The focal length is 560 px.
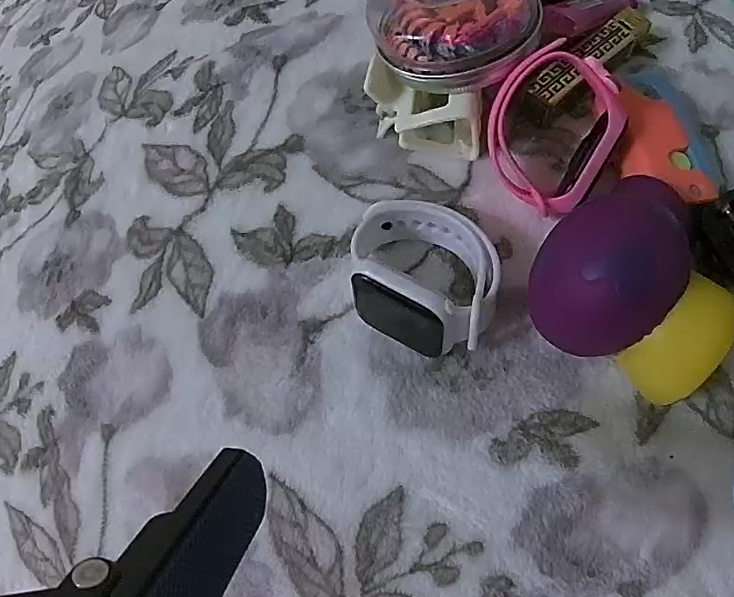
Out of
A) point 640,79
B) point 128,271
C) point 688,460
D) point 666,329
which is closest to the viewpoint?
point 666,329

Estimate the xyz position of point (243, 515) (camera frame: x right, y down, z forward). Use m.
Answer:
(-0.026, 0.043, 0.105)

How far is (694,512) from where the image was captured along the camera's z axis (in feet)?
0.522

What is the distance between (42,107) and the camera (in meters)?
0.329

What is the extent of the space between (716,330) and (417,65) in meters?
0.145

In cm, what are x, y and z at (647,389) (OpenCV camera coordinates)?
(8.7, 3.0, 15.9)

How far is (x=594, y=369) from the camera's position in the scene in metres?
0.188

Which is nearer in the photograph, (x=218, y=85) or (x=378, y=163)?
(x=378, y=163)

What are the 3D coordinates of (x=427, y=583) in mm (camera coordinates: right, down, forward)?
(16, 98, 174)

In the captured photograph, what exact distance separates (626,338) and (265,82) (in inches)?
8.72

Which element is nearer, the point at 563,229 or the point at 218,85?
the point at 563,229

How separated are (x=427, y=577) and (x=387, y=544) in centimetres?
1.8

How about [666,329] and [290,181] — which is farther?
[290,181]

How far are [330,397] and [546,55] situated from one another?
0.151 meters

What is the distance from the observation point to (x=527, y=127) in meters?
0.231

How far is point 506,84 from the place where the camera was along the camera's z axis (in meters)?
0.193

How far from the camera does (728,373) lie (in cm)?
17.3

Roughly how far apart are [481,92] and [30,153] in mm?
290

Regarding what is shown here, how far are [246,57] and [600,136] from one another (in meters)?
0.195

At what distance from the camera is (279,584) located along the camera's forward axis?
185 mm

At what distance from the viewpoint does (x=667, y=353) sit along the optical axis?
0.147m

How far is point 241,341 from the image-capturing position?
0.736 ft

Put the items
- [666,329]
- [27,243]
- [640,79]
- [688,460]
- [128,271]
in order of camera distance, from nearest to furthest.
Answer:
[666,329] < [688,460] < [640,79] < [128,271] < [27,243]
